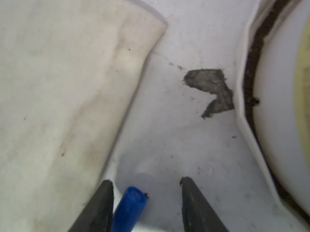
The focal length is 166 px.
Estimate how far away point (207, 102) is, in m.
0.098
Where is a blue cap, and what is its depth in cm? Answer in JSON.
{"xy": [129, 210], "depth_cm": 9.2}
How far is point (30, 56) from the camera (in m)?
0.110
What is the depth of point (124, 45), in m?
0.097
